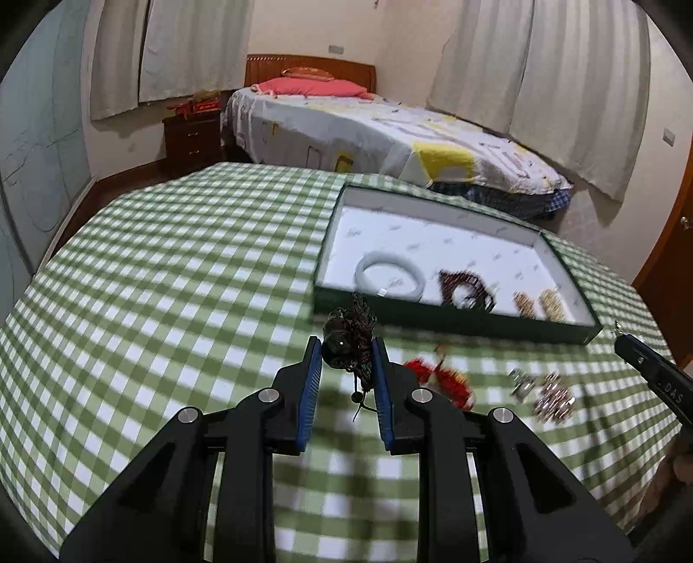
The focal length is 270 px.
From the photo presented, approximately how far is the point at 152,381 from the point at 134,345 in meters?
0.04

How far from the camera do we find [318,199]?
0.37 meters

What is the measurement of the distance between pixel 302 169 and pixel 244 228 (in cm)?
27.7

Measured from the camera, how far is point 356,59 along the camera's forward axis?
2.03 m

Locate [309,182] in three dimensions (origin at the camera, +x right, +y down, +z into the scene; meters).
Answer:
(-0.060, -0.155, 0.404)

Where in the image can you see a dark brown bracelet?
(466, 290)

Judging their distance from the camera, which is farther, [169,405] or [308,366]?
[169,405]

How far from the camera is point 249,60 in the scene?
153.9 cm

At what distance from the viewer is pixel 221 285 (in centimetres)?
22.3

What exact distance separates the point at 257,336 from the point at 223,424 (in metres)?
0.13

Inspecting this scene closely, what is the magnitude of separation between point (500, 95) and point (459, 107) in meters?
0.37

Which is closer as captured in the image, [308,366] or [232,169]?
[308,366]

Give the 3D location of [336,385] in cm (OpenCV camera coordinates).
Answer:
(-0.7, 7.1, 17.0)

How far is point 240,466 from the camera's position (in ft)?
0.15

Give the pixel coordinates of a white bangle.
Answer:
(388, 277)

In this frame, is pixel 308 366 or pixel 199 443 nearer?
pixel 199 443

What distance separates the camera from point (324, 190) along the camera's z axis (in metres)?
0.39

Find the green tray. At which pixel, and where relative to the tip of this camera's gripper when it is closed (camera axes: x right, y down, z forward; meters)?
(455, 318), offset (0.087, -0.003, 0.068)

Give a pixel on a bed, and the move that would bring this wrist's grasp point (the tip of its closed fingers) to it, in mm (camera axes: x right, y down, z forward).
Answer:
(390, 134), offset (98, -357, 397)

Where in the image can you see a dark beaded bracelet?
(349, 336)

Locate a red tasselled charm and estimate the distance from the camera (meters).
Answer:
(442, 377), 0.166 meters

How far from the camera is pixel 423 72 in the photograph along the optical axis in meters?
1.75

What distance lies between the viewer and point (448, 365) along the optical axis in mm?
190
